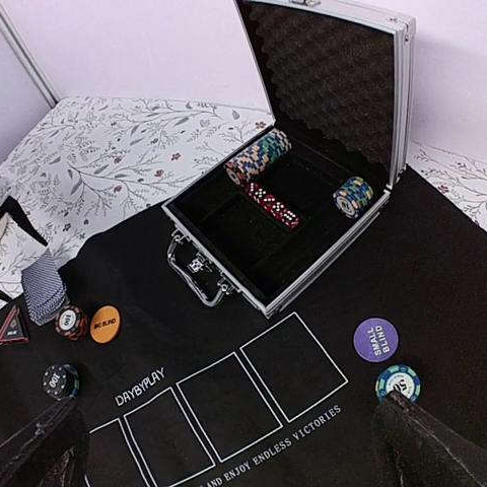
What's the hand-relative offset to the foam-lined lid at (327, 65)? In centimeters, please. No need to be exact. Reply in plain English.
10 cm right, 12 cm up and 30 cm forward from the fingertips.
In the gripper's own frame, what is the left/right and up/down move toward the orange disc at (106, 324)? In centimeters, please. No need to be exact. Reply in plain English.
The alignment correction needed for the orange disc at (106, 324) in the gripper frame is 15 cm left and 17 cm down.
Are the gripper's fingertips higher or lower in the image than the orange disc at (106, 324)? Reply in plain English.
In the image, the gripper's fingertips appear lower than the orange disc at (106, 324).
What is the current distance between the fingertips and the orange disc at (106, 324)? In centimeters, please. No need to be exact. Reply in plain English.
Close to 34 cm.
